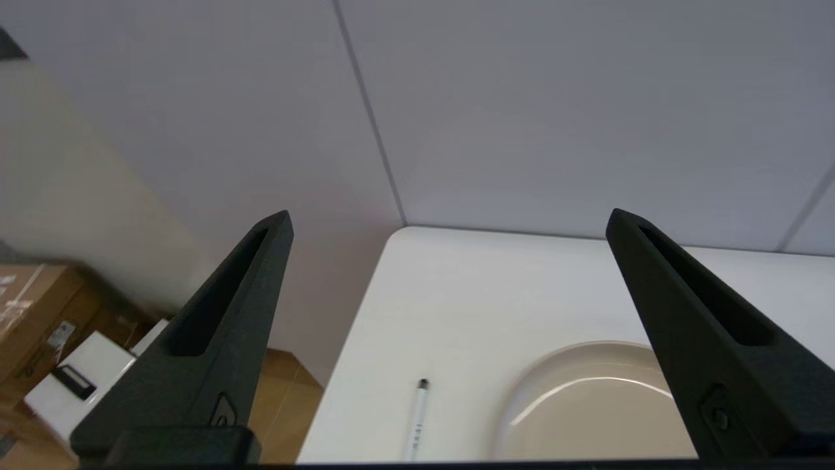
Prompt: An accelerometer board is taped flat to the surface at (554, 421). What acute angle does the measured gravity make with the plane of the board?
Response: approx. 84 deg

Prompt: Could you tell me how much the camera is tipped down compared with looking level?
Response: approx. 45 deg

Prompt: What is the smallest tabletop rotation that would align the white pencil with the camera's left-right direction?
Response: approx. 79 deg

